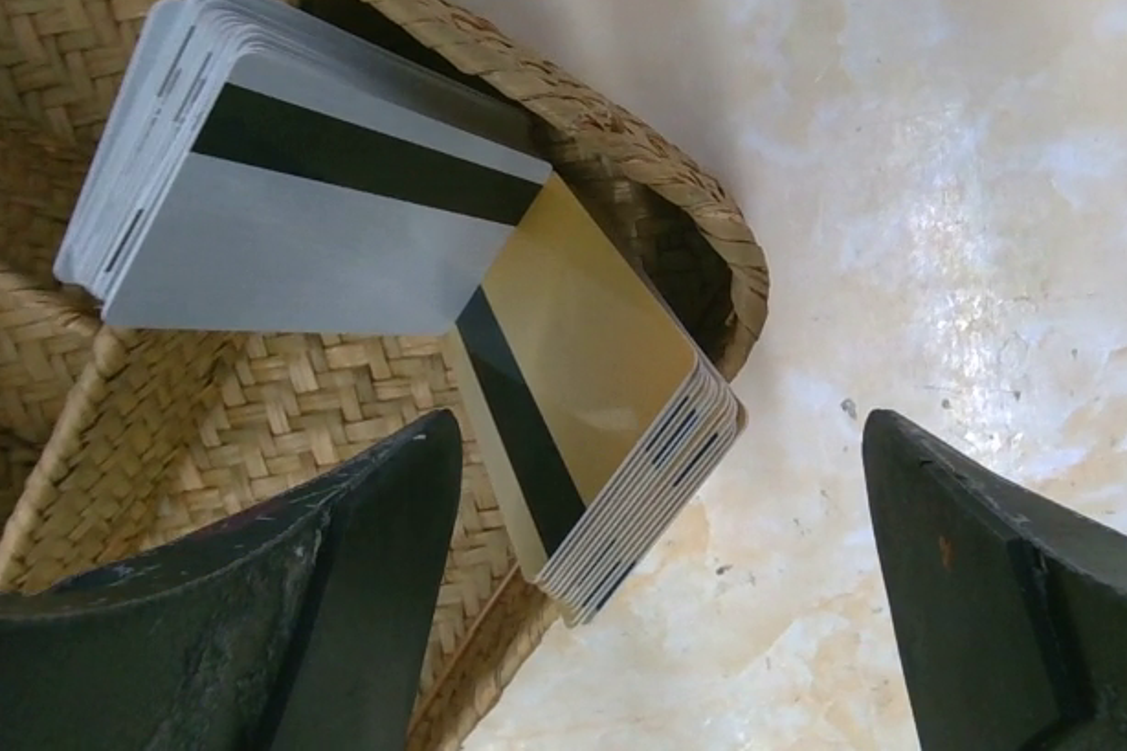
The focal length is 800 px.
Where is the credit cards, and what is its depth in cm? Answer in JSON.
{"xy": [456, 274], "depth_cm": 17.8}
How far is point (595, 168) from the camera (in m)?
0.19
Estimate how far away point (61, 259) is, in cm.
13.0
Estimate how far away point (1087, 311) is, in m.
0.20
